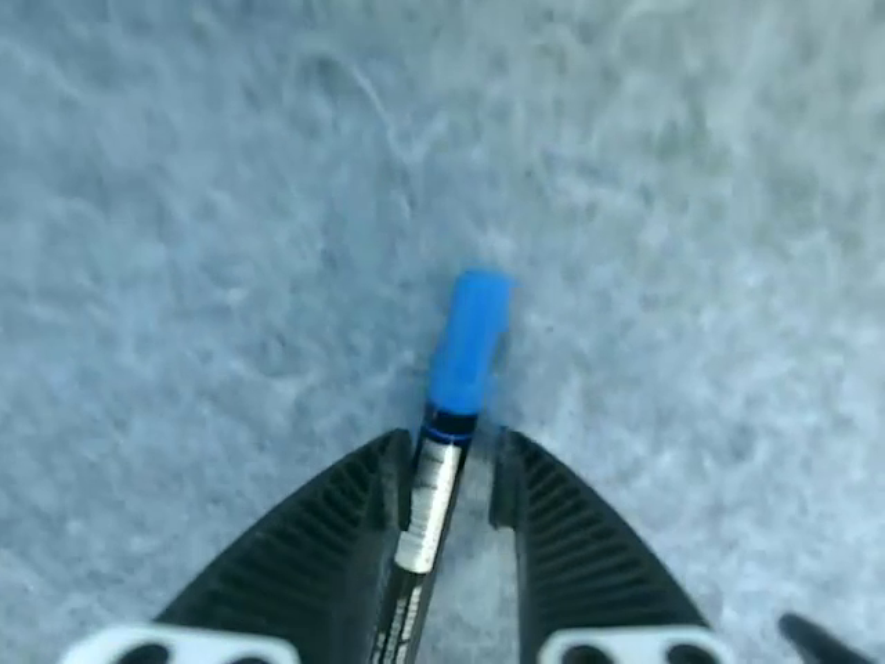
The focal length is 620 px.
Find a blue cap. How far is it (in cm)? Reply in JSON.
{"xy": [480, 300], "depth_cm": 11.5}
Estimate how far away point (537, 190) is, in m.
0.113
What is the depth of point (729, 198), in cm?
11.2
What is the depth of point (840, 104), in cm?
10.7
